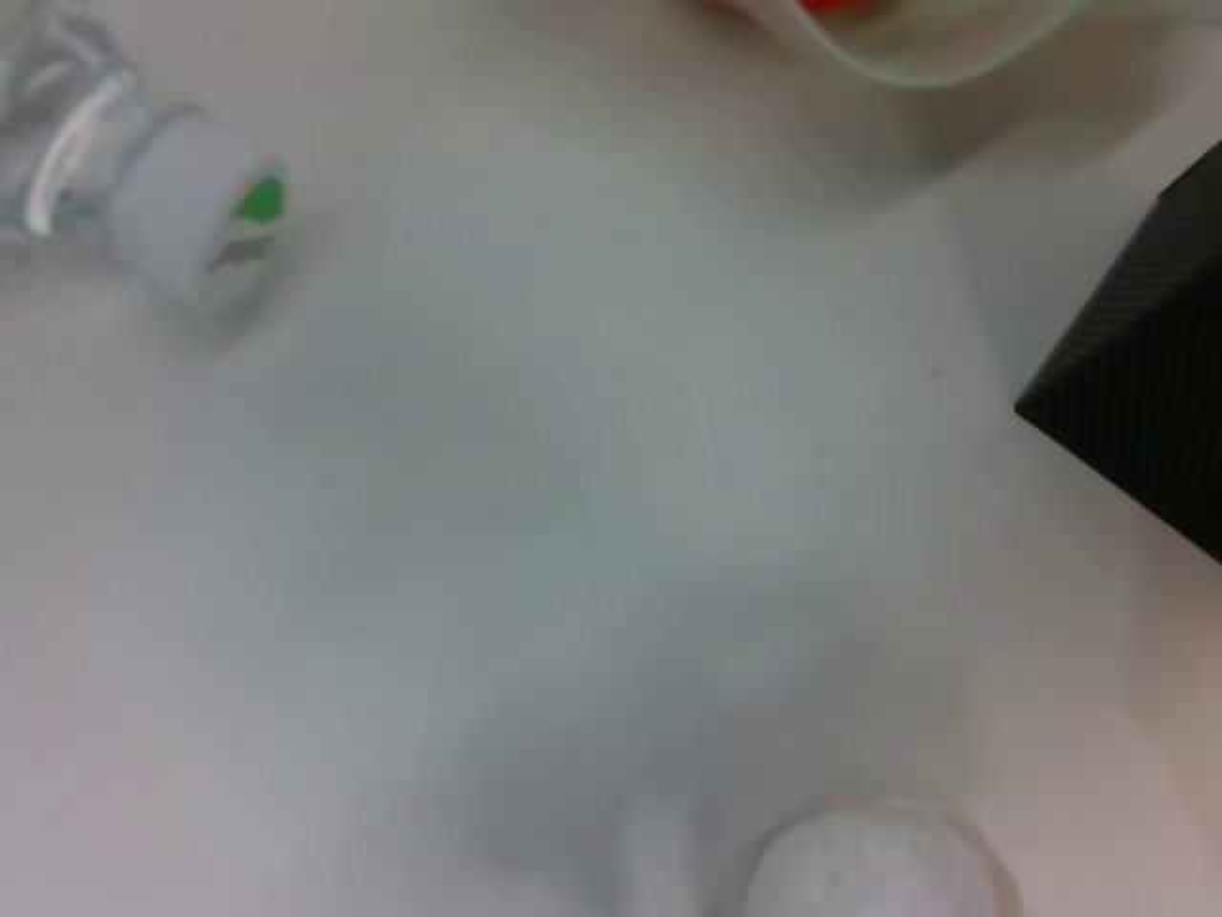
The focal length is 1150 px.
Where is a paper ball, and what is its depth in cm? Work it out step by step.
Pixel: (879, 872)
Edge pixels: (755, 859), (1001, 859)
Size in pixels = 1001 − 755 = 246 px
Actual size ≈ 5.0 cm
Distance = focal length × actual size ÷ size in pixels = 1150 × 5.0 ÷ 246 = 23.4 cm
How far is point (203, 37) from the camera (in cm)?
26.2
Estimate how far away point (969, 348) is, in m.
0.26
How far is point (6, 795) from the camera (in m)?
0.21
